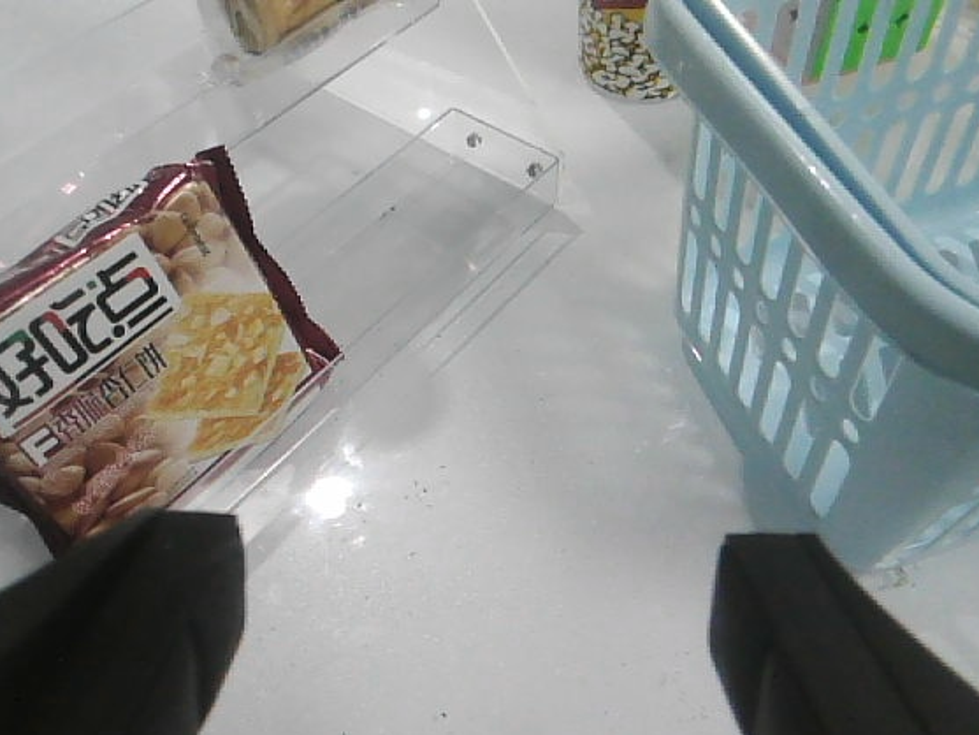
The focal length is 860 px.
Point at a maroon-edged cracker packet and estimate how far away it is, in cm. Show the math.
Pixel: (146, 347)
Edges: (47, 241), (198, 477)
Size in the image = sqrt((198 - 47)**2 + (477 - 241)**2) = 280 px
Physical size ~ 11.0 cm
Distance from the camera = focal length * physical size / size in the image = 860 * 11.0 / 280 = 33.8 cm
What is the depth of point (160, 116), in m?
0.558
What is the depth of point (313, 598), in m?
0.361
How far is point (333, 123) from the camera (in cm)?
55.1
